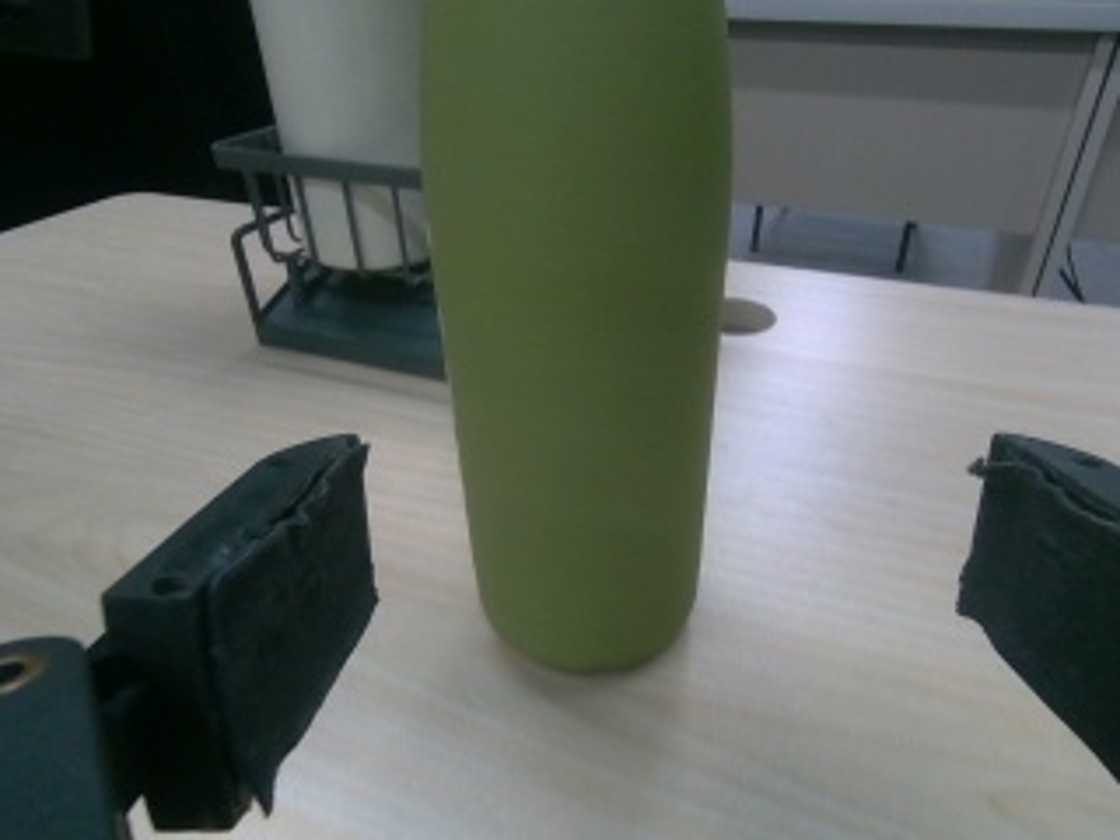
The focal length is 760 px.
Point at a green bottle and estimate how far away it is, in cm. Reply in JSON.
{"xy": [575, 85], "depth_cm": 13.6}
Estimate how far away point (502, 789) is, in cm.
19.7
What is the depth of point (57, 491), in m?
0.303
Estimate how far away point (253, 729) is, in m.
0.070
